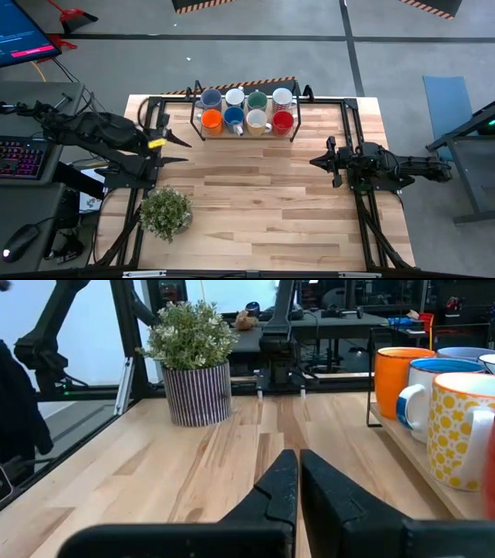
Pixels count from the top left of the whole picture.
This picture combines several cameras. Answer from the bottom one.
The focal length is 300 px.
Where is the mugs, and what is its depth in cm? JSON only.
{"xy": [468, 429], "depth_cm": 27.4}
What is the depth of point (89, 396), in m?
0.776
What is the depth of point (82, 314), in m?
2.429
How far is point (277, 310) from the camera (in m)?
0.738
